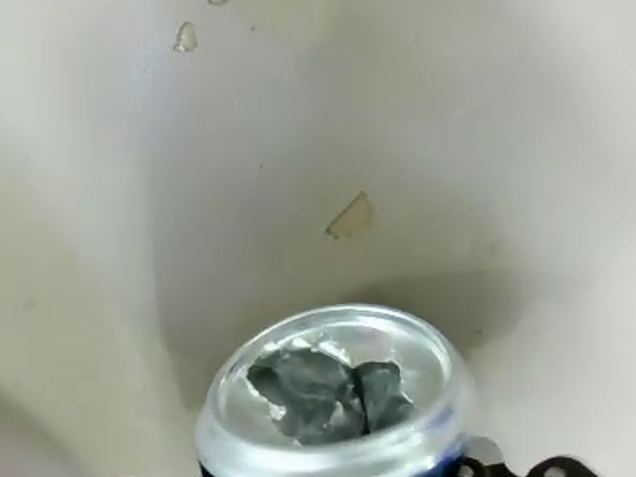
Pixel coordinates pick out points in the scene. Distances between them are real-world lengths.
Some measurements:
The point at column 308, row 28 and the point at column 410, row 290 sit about 2.5 inches from each other.
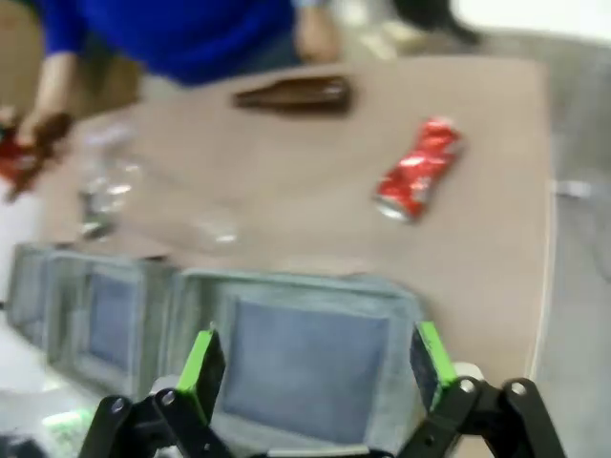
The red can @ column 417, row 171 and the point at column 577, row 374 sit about 42.8 inches from each other.
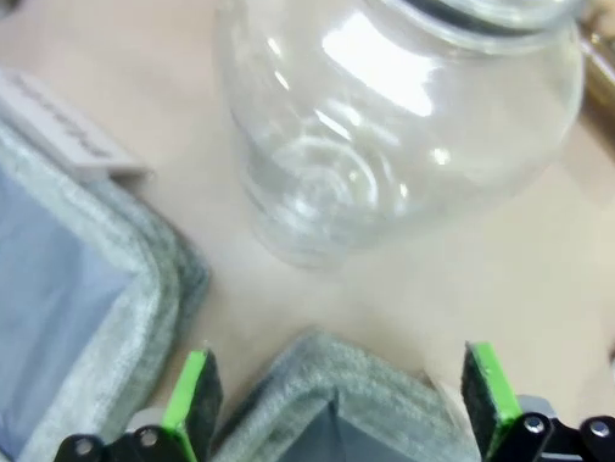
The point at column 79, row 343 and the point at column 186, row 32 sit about 7.9 inches from each other.
